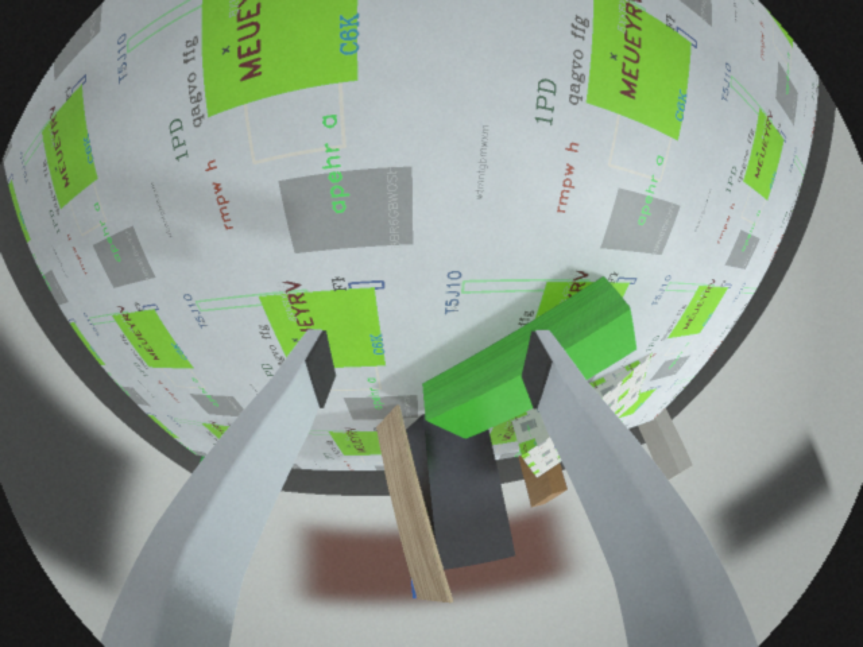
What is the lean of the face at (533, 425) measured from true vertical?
roughly 0°
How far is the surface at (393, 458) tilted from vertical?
roughly 11°
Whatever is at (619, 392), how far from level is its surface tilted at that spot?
roughly 15°
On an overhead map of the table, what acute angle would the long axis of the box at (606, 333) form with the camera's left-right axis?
roughly 38°
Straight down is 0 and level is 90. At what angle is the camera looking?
roughly 43°
